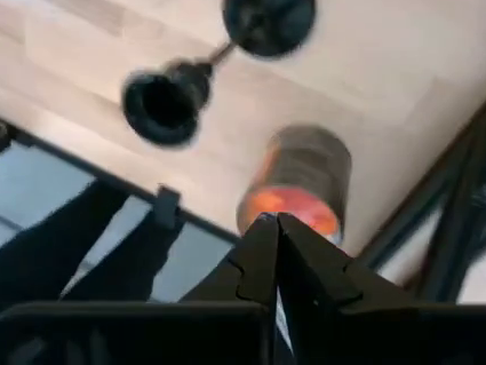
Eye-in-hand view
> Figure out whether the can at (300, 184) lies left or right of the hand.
right
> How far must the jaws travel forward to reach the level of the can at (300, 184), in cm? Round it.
14
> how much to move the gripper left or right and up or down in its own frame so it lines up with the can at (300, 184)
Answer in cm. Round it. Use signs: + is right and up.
[3, -5]
